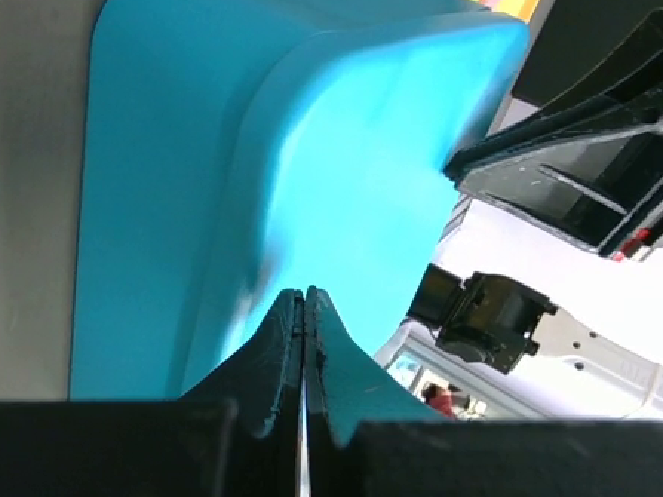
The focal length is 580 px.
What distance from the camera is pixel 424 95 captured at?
17.8 cm

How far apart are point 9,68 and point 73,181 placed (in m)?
0.041

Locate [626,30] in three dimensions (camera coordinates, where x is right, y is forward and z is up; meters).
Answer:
(0.338, 0.669, 0.250)

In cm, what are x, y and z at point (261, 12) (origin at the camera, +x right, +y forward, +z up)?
(-1.6, 13.4, 5.6)

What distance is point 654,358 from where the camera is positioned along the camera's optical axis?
0.832 metres

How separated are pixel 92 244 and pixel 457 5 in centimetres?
15.7

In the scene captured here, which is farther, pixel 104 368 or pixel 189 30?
pixel 104 368

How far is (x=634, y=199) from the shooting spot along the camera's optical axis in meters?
0.259

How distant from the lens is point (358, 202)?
17.7cm

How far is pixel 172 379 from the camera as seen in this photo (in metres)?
0.169

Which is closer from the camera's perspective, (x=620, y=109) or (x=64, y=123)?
(x=64, y=123)

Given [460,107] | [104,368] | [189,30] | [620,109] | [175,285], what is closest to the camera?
[189,30]

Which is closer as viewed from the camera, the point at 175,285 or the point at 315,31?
the point at 315,31

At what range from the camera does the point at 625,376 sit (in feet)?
1.731

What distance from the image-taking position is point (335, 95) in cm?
12.8

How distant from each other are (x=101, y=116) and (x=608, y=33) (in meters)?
0.687

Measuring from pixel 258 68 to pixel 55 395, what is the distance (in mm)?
146

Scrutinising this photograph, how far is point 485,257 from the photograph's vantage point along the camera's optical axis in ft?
2.985

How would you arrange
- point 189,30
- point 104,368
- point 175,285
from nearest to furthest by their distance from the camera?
point 189,30
point 175,285
point 104,368

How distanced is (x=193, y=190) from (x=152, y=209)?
1.7 centimetres

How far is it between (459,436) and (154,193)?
0.411 feet

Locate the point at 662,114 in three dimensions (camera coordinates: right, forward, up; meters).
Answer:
(0.132, 0.236, 0.054)

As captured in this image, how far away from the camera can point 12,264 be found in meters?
0.154
